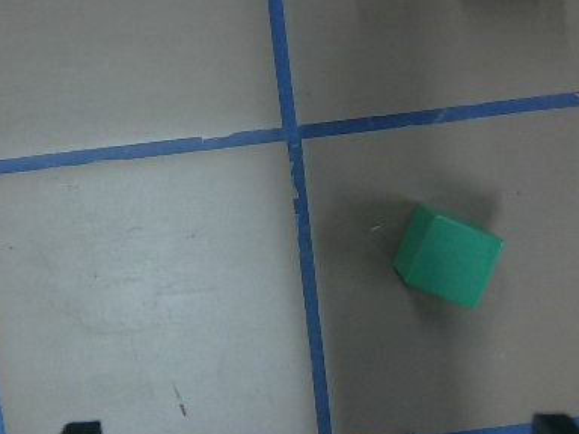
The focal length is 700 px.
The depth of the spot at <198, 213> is 496 mm.
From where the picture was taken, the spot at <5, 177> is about 485 mm away.
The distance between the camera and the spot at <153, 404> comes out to 521 mm.
